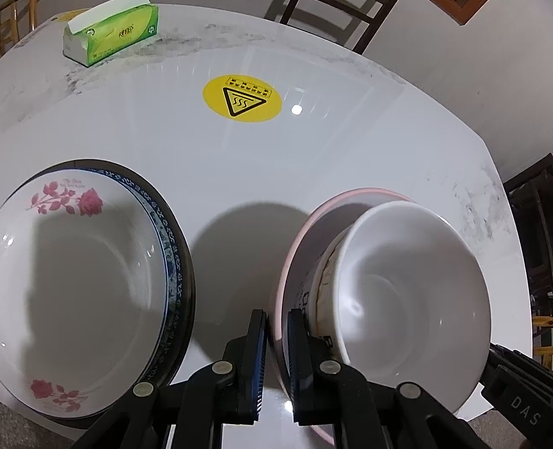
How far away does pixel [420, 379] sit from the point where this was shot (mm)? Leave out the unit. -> 123
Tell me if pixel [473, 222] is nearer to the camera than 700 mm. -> Yes
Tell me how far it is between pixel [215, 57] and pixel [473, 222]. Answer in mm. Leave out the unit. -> 497
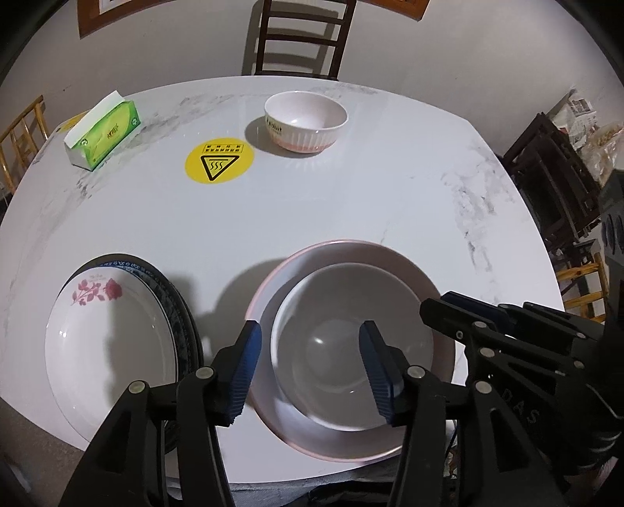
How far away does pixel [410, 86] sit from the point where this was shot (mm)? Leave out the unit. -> 961
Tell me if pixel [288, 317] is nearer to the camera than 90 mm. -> No
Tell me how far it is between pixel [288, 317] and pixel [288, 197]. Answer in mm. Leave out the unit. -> 170
